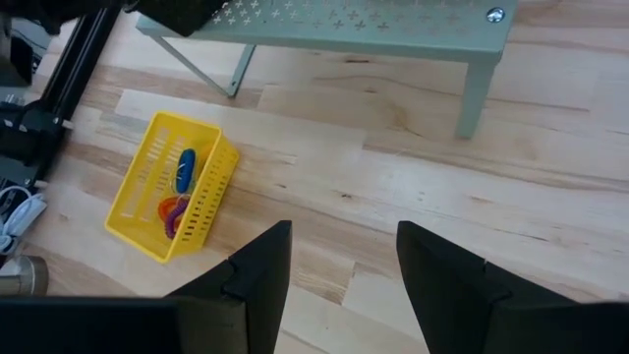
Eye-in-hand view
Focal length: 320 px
Now determine: pixel [559, 111] or pixel [91, 203], which is farther from the camera?
[A] pixel [559, 111] [B] pixel [91, 203]

B

Report the depth value at pixel [90, 268].
[A] 29.4 cm [B] 44.1 cm

B

I'm trying to tell which is farther from the camera, pixel [236, 29] or pixel [337, 247].
[A] pixel [236, 29] [B] pixel [337, 247]

B

How far does the camera sit from pixel [429, 99]?
[A] 11.6 cm [B] 19.5 cm [C] 32.6 cm

C

So how far is pixel [91, 203] from pixel [236, 29]?
[A] 18.3 cm [B] 4.2 cm [C] 8.8 cm [D] 38.3 cm

D

Find the distance between pixel [434, 230] and the camera.
[A] 29.2 cm [B] 6.3 cm [C] 2.9 cm [D] 13.6 cm

A

